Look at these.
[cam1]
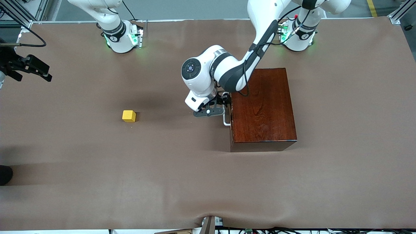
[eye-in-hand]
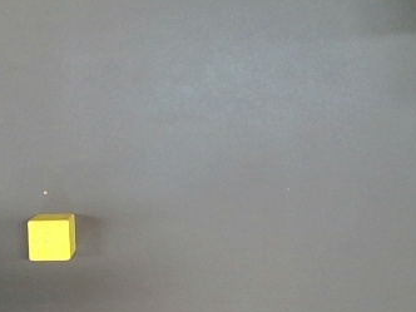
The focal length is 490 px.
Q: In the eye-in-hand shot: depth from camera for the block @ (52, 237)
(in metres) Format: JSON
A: {"result_m": 0.543}
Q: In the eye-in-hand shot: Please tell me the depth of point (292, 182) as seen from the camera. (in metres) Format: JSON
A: {"result_m": 0.631}
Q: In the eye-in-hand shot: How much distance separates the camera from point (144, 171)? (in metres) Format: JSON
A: {"result_m": 0.608}
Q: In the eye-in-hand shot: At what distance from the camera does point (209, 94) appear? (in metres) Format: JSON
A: {"result_m": 0.614}
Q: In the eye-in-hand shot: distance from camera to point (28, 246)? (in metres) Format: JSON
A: {"result_m": 0.593}
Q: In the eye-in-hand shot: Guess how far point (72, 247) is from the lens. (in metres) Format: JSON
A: {"result_m": 0.559}
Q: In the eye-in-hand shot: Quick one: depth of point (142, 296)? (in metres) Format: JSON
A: {"result_m": 0.613}
